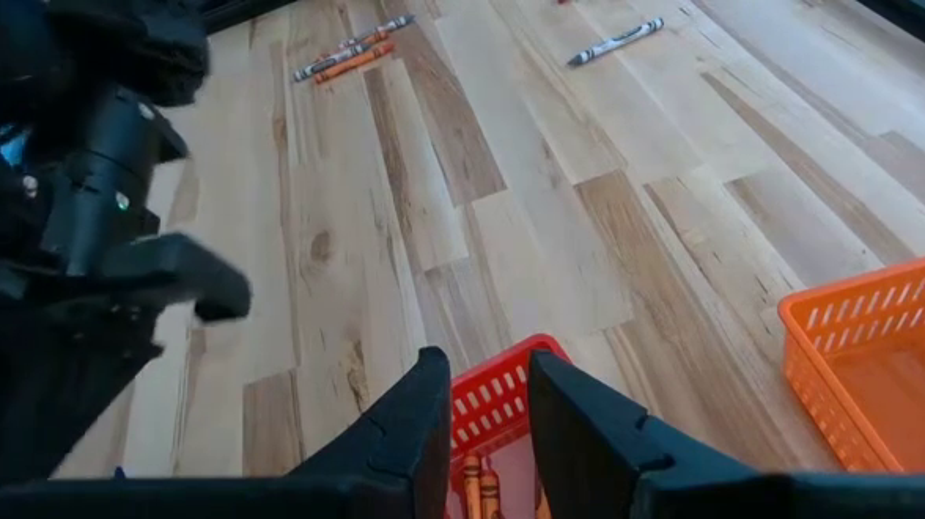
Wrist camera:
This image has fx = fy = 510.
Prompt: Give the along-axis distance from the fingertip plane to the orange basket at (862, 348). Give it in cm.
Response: 13.6

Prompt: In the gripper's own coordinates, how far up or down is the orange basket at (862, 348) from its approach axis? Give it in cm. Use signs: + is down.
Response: 6.8

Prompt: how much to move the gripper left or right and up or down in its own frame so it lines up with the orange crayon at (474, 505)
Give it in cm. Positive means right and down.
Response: [0.3, 14.5]

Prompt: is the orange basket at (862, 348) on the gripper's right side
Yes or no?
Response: Yes.

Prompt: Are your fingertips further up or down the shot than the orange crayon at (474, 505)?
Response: Up.

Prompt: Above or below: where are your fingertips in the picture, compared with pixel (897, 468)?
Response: Above.

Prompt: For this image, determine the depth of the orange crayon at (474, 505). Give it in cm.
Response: 26.2

